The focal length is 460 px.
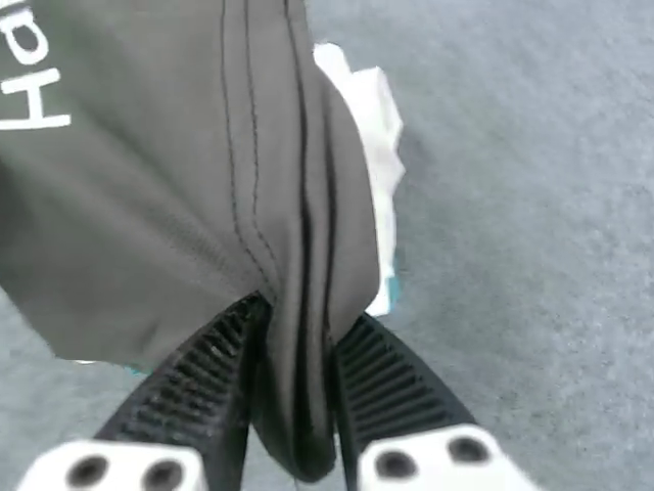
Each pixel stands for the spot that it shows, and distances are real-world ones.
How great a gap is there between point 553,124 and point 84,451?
321 millimetres

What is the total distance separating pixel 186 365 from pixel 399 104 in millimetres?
243

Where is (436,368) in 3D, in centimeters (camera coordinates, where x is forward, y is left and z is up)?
(27.9, -6.9, -7.7)

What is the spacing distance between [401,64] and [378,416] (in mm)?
263

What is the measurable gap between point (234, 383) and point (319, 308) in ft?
0.10

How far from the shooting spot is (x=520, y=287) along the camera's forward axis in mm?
292

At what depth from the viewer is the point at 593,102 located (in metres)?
0.31

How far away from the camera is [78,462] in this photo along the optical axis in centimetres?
7.2

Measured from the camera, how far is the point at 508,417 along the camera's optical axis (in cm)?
28.0

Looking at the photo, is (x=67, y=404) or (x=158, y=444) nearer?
(x=158, y=444)

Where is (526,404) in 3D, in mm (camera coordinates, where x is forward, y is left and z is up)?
(283, -124, -99)

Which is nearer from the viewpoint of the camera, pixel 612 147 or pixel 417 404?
pixel 417 404

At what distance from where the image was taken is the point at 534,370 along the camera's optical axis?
28.6cm

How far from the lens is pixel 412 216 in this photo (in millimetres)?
291

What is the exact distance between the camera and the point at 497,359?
28.4cm

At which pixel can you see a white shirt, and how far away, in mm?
(374, 132), 236 mm

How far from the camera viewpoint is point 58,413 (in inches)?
9.94

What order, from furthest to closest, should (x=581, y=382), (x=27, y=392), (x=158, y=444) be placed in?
(x=581, y=382) → (x=27, y=392) → (x=158, y=444)
